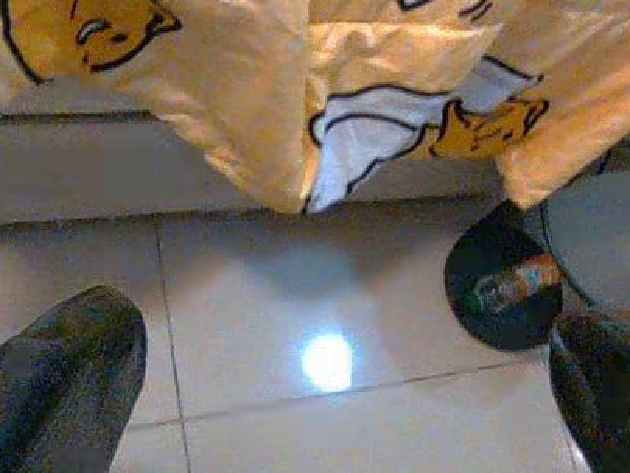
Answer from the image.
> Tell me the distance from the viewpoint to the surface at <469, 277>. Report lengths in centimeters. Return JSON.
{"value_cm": 94.3}
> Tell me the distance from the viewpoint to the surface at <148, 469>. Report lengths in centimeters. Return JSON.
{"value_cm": 73.9}
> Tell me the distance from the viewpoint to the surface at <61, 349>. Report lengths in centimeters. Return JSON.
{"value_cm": 7.6}
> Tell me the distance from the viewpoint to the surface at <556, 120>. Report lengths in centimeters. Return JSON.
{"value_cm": 68.6}
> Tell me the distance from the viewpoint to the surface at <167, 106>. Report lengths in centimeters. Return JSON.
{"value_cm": 50.5}
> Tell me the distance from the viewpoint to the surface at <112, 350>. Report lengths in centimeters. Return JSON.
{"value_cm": 8.7}
